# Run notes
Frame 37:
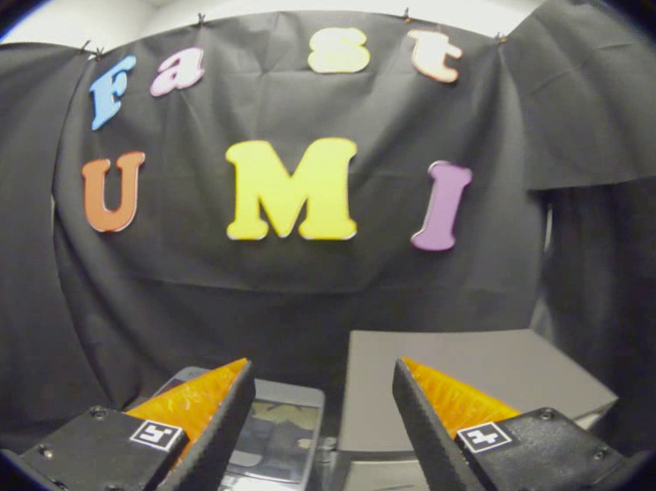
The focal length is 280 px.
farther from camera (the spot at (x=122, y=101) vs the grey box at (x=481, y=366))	The spot at (x=122, y=101)
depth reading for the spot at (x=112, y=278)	83.4 centimeters
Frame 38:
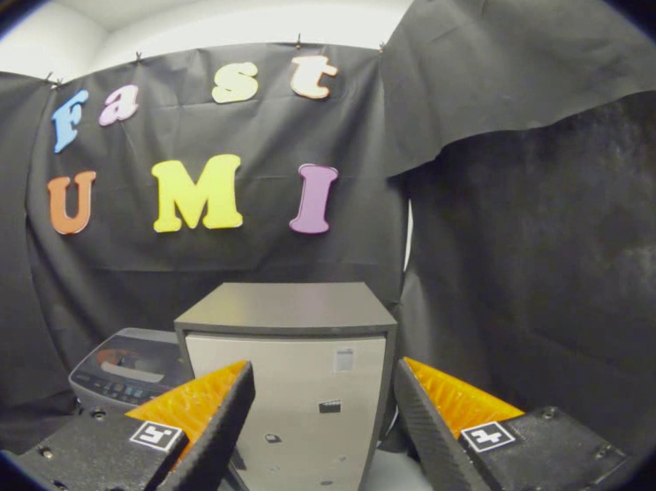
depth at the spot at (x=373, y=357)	47.2 centimeters
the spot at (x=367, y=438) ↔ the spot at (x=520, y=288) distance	53.6 centimeters
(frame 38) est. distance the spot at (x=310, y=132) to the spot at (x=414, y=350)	105.0 centimeters
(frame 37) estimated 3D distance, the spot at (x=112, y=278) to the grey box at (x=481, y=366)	115.1 centimeters
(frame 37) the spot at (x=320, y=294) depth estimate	82.6 centimeters
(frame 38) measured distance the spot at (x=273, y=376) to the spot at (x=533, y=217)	64.2 centimeters
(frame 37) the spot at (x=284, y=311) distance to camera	83.7 centimeters
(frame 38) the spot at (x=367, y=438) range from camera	50.5 centimeters
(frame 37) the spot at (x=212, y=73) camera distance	72.6 centimeters
